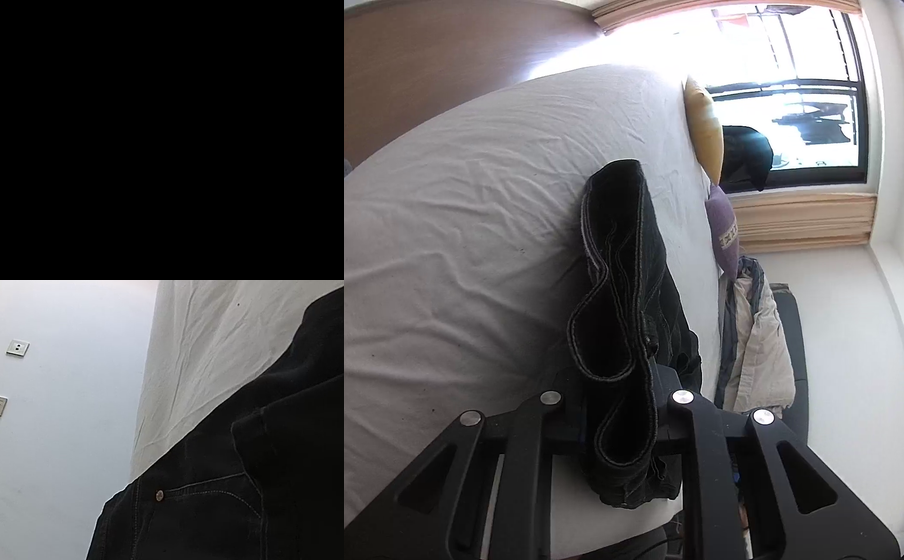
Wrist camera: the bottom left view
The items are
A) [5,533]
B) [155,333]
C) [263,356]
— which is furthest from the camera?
[5,533]

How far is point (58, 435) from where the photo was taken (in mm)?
1191

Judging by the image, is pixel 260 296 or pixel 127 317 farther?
pixel 127 317

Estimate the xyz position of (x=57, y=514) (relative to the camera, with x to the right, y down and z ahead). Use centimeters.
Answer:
(-43.5, 35.1, 103.7)

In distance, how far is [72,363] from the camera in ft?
4.610

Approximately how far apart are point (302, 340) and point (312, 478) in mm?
90

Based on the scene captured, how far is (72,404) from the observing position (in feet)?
4.243

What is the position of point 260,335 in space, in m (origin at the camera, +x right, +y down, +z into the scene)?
(0.078, -0.077, 0.247)

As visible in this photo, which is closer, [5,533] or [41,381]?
[5,533]

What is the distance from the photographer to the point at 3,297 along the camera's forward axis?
4.680 ft

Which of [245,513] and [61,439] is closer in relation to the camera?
[245,513]

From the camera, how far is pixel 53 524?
101.2 cm

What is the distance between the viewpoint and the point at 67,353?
1.422m

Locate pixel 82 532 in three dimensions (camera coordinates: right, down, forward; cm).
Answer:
(-34.4, 43.0, 104.8)

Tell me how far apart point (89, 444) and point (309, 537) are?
1192mm

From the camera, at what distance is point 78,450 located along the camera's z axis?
3.946ft

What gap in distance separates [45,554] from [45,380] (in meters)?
0.780

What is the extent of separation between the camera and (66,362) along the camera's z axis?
4.569 ft

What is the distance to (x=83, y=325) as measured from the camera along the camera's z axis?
5.153 feet

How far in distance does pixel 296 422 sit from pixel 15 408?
4.076 feet

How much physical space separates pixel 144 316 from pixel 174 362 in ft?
5.170

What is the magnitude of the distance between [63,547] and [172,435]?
35.14 inches

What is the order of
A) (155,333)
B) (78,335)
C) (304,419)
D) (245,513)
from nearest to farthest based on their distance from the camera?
(304,419) → (245,513) → (155,333) → (78,335)
